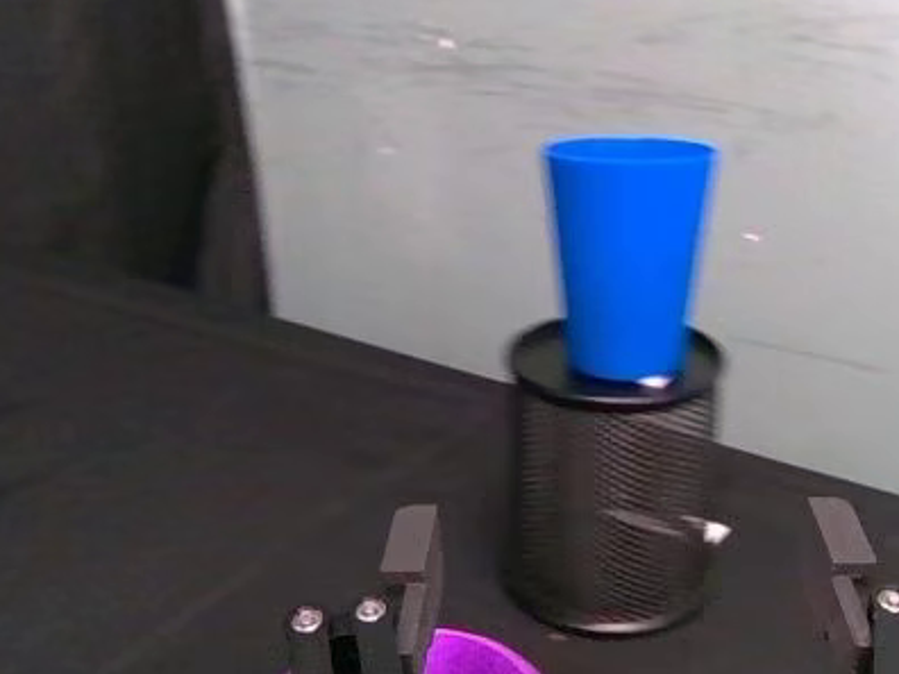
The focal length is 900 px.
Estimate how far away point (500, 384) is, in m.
0.550
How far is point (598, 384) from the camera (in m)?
0.322
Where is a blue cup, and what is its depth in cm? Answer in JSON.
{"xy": [627, 196], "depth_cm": 30.1}
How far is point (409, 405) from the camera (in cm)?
52.4
